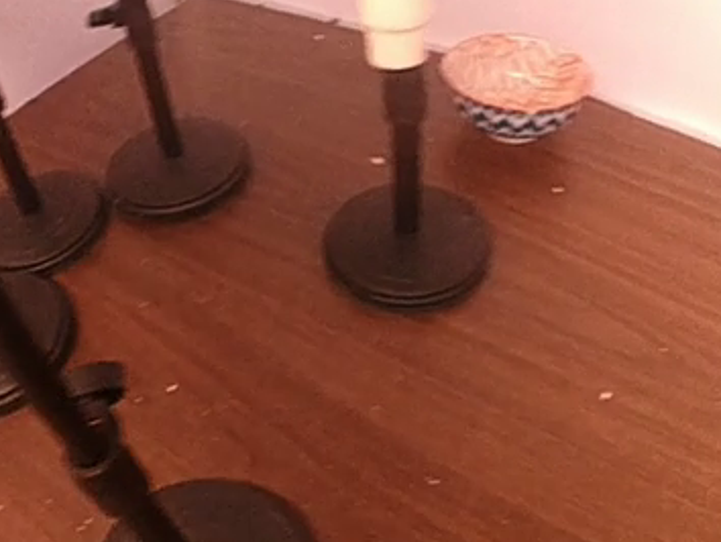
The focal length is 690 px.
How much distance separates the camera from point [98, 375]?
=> Approximately 22.0 centimeters.
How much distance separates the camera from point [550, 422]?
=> Approximately 36.5 centimeters.
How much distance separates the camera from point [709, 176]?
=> Approximately 50.4 centimeters.
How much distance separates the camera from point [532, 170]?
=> Approximately 51.3 centimeters.
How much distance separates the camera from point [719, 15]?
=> Approximately 48.8 centimeters.
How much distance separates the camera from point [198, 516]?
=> Approximately 32.5 centimeters.
